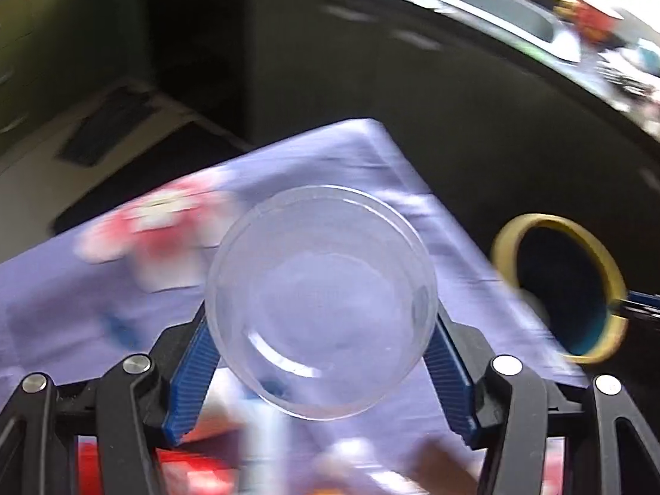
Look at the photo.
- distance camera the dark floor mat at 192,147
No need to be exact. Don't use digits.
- one thousand three hundred ninety millimetres
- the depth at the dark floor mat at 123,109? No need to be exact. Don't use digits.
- one thousand five hundred eighteen millimetres
